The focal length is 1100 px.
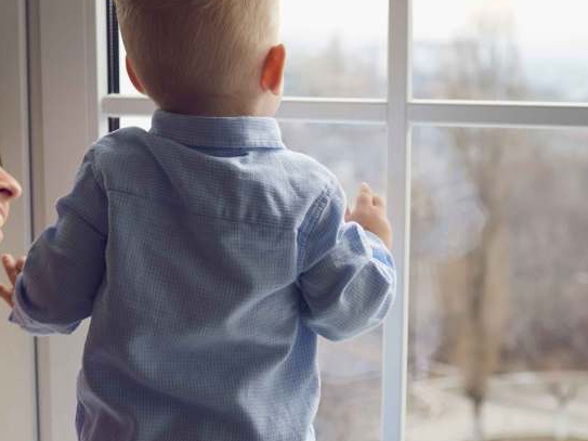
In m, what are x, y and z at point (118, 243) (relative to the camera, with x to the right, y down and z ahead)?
(-0.15, 0.02, 0.91)

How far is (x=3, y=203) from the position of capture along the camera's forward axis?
1.09m

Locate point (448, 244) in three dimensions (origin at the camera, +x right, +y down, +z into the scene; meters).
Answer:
(0.19, 0.03, 1.39)

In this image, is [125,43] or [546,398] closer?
[125,43]

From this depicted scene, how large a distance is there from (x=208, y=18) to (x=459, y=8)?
1.61 feet

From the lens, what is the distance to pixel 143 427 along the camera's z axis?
0.91 meters

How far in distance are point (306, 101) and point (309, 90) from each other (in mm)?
80

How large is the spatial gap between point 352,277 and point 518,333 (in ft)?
5.15

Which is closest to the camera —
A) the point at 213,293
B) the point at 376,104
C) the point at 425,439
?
the point at 213,293

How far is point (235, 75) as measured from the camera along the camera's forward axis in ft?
3.00

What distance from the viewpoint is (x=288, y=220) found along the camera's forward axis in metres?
0.90

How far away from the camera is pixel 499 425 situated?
231 centimetres

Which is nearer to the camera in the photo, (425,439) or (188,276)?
(188,276)

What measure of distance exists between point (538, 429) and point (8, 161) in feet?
4.78

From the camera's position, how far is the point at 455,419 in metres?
2.28

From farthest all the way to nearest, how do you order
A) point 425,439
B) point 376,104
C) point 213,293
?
point 425,439, point 376,104, point 213,293

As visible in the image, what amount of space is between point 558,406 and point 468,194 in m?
1.06

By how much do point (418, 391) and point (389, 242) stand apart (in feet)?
1.94

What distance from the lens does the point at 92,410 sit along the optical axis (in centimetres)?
96

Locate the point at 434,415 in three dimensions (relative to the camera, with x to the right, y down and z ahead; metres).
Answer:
(0.25, 0.35, 2.01)

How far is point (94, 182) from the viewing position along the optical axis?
37.0 inches

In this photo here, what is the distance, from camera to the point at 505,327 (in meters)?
2.40

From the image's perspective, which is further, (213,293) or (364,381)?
(364,381)
